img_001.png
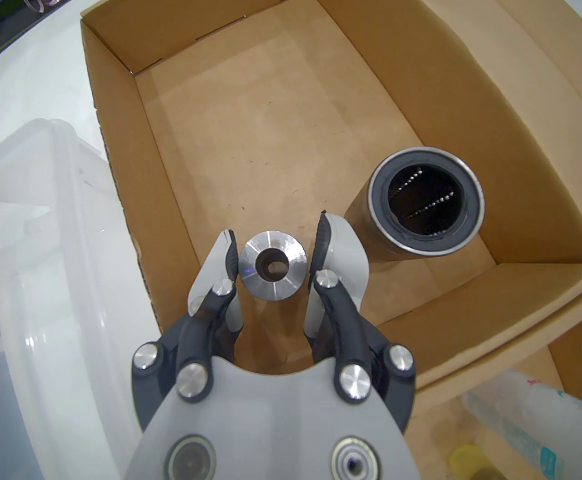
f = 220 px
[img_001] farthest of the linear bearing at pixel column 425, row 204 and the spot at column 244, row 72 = the spot at column 244, row 72
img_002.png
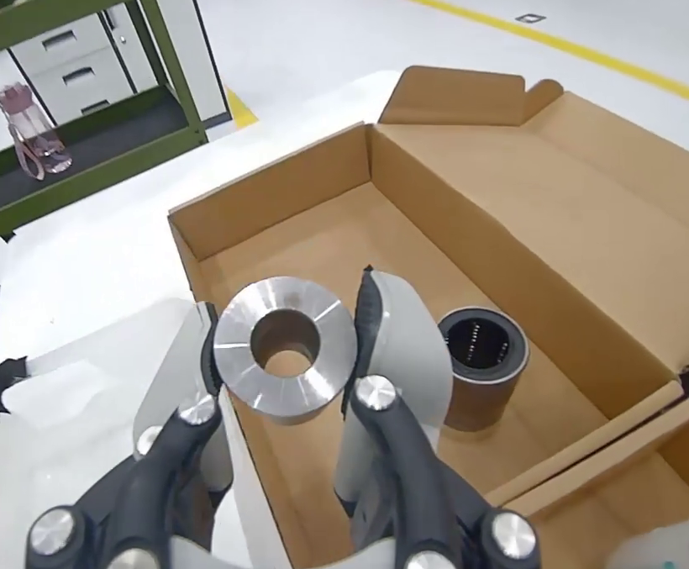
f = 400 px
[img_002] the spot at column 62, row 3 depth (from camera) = 66.1 centimeters
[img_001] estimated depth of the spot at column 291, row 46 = 19.8 centimeters
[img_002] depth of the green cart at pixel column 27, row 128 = 89.3 centimeters
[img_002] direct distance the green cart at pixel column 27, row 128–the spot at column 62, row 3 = 37.5 centimeters
